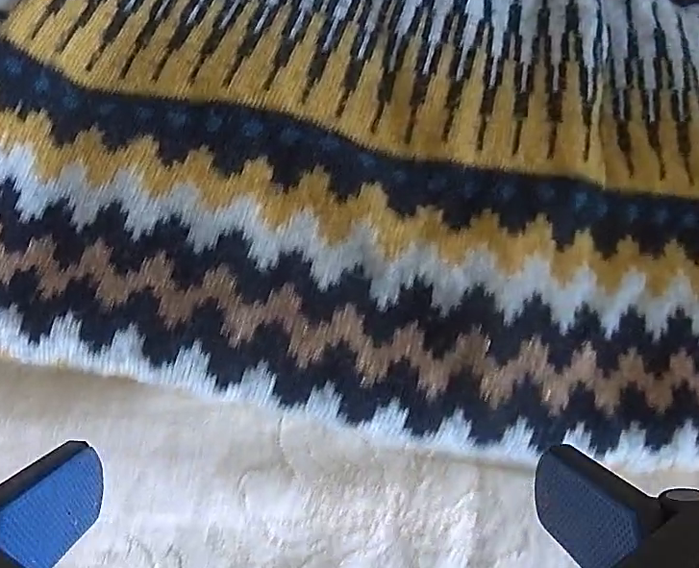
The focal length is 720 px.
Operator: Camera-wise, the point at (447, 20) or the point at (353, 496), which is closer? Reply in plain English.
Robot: Between the point at (353, 496) and the point at (447, 20), the nearer to the camera turns out to be the point at (353, 496).
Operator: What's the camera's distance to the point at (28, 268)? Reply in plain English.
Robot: From where the picture was taken, the point at (28, 268) is about 18.2 cm away.
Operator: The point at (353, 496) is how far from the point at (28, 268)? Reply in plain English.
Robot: The segment joining the point at (28, 268) and the point at (353, 496) has a length of 10.8 cm.
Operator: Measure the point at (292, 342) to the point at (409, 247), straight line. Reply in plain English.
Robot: The segment joining the point at (292, 342) and the point at (409, 247) has a length of 4.3 cm.
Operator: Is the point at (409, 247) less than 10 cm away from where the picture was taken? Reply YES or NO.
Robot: NO
